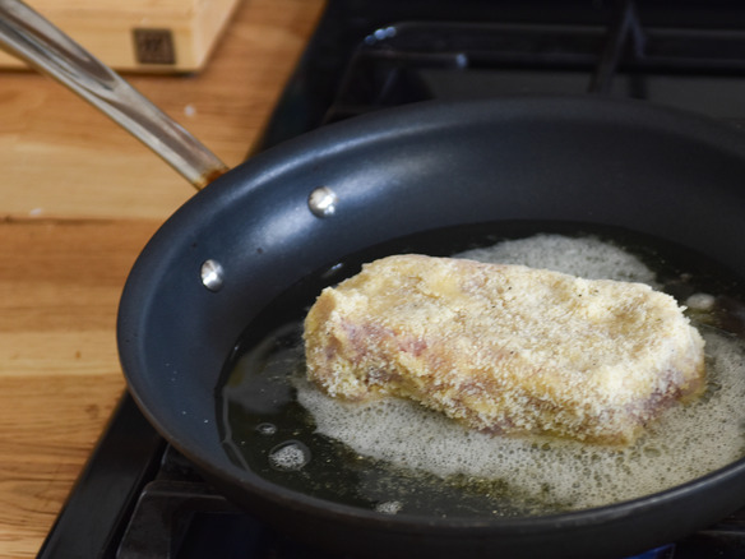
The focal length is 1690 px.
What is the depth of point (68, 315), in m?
0.71
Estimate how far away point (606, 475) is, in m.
0.59
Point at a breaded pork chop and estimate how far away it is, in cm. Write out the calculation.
Location: (507, 347)
Edge pixels: (308, 324), (702, 370)
Span in the image = √((702 − 308)² + (370 − 324)²) = 397 px
True span ≈ 14.5 cm
Depth = focal length × true span ÷ span in the image = 1690 × 14.5 ÷ 397 = 61.7 cm
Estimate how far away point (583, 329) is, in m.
0.62
